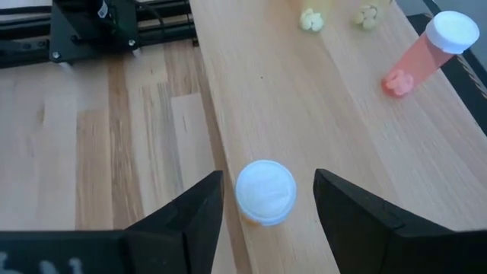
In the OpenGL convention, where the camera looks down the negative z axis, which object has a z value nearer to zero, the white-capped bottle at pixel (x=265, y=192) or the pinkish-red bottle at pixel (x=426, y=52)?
the white-capped bottle
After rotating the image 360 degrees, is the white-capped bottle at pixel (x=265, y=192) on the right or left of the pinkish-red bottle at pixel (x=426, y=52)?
left
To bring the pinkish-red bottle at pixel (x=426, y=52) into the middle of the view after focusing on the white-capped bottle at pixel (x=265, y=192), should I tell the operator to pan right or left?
right
